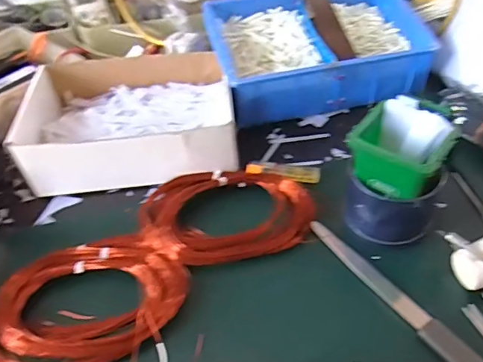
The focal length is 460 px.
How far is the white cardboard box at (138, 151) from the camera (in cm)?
58.8
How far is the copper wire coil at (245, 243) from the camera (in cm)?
50.4
